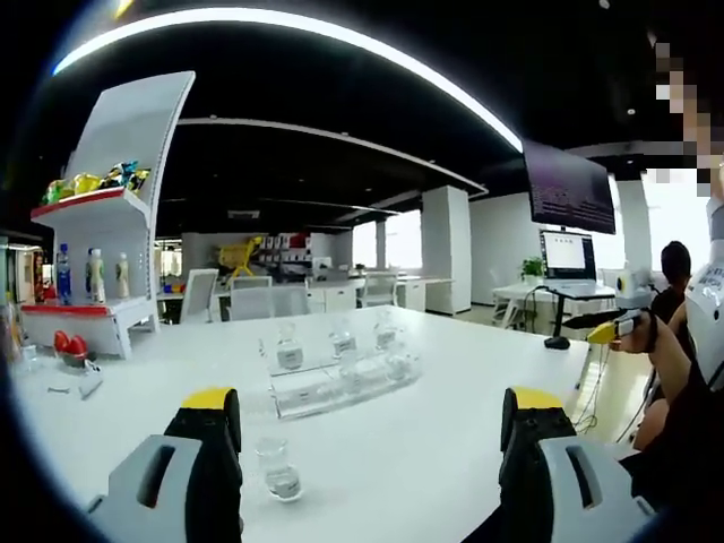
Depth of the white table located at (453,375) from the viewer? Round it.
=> Close to 53 centimeters.
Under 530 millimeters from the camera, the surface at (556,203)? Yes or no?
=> No
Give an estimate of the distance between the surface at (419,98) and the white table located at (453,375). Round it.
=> Just about 277 centimeters.
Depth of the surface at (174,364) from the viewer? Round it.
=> It's about 48 centimeters away.
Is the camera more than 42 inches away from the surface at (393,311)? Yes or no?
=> Yes
